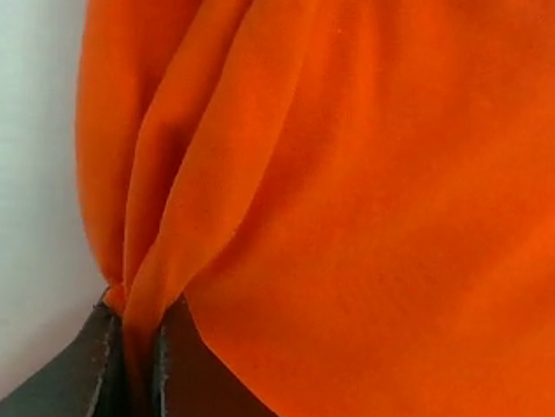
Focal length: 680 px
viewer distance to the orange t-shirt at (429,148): 14.5 centimetres
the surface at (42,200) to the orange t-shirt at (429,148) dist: 8.4 centimetres
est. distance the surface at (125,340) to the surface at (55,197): 4.8 centimetres
